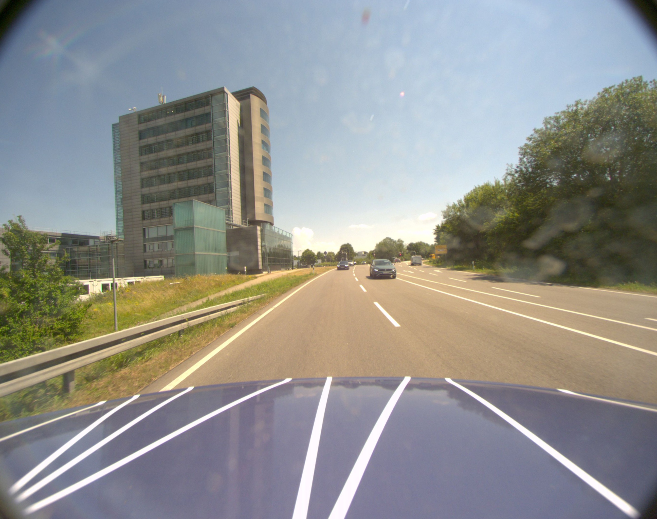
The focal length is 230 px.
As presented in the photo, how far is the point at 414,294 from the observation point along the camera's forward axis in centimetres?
1083

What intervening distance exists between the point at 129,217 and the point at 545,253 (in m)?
71.2

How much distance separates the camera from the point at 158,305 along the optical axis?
1836 centimetres

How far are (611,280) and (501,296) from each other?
909 centimetres

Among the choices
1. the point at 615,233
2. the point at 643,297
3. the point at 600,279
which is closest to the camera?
the point at 643,297

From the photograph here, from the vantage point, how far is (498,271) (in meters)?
22.9

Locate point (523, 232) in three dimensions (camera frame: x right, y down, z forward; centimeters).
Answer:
(2243, -349, 2676)

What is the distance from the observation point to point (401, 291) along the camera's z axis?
11.8 m

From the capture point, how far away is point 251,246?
41.7 m

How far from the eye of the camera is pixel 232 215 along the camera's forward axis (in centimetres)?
4536

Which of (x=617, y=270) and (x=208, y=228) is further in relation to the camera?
(x=208, y=228)

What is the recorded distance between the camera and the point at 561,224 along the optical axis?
22611 millimetres

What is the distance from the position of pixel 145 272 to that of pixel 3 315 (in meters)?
48.7

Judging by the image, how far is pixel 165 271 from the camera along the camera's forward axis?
48.2 meters

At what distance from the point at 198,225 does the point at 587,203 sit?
3706 centimetres

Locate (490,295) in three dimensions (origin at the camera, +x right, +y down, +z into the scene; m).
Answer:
(7.03, 1.44, 10.06)

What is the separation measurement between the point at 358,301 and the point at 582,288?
1153cm

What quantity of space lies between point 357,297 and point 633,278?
13.5m

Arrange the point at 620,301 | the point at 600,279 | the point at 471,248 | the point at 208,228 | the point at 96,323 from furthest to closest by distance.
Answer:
the point at 471,248
the point at 208,228
the point at 96,323
the point at 600,279
the point at 620,301

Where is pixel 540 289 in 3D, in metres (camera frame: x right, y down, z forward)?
(10.38, 1.37, 11.36)

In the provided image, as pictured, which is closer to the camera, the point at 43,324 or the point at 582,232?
the point at 43,324

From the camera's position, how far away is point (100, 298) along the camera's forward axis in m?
23.6

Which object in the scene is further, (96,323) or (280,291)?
(96,323)
